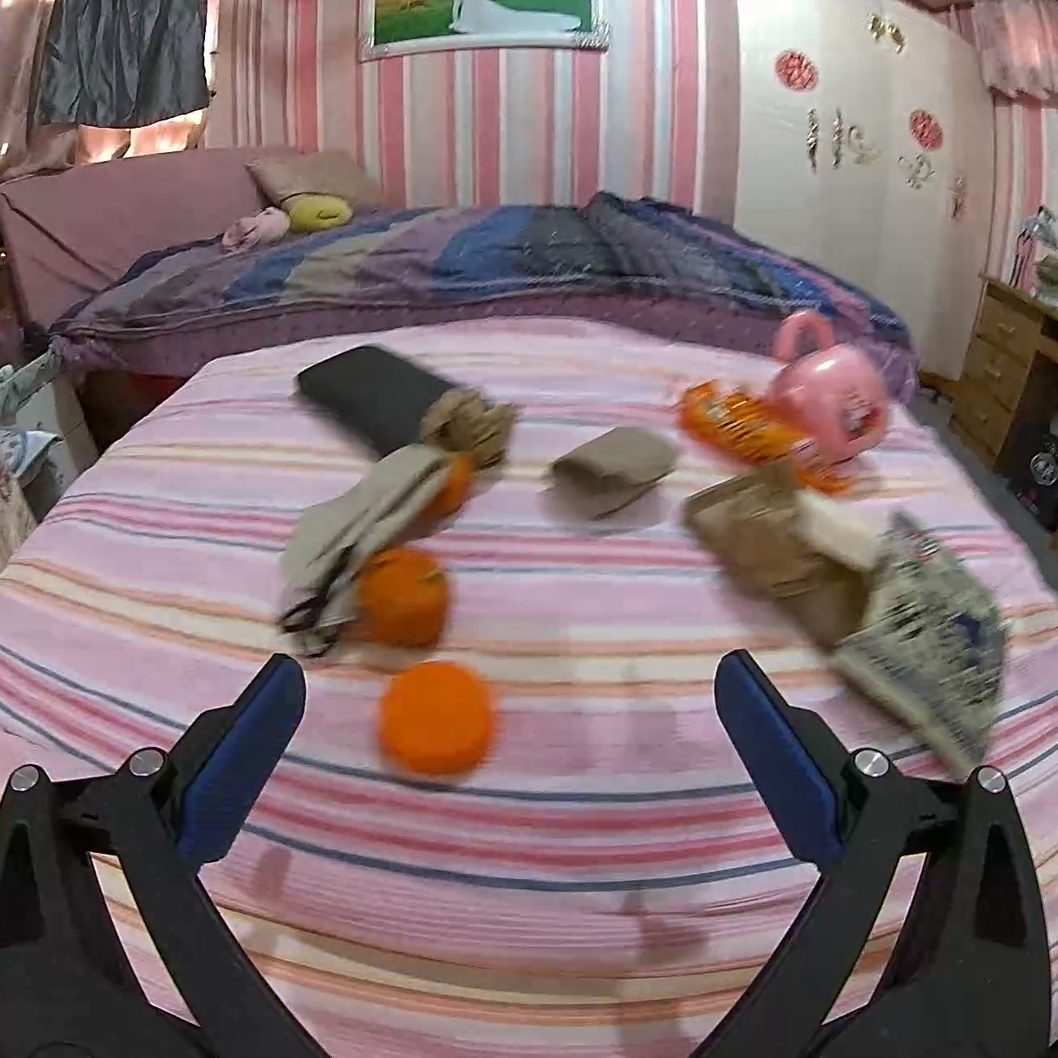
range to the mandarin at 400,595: 18.1cm
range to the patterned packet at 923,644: 14.2cm
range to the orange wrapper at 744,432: 28.5cm
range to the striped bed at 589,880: 11.8cm
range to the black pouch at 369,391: 33.1cm
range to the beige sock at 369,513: 19.3cm
